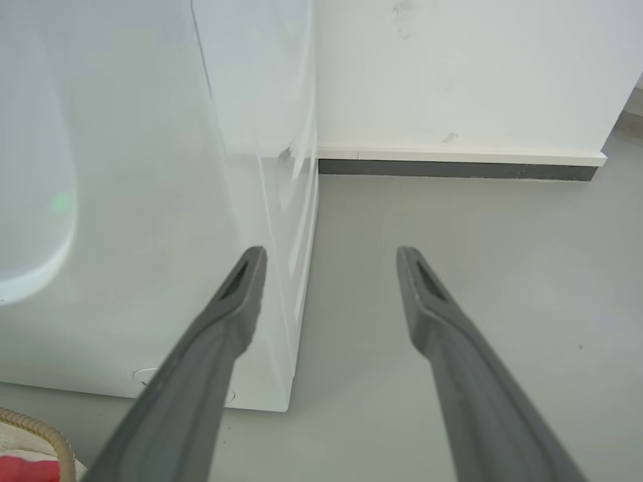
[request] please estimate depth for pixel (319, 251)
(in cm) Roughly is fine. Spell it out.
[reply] sixty-seven centimetres
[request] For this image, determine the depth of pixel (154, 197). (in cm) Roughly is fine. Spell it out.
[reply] eighteen centimetres
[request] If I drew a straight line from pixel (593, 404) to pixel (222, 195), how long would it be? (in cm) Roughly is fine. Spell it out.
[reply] fifty-five centimetres
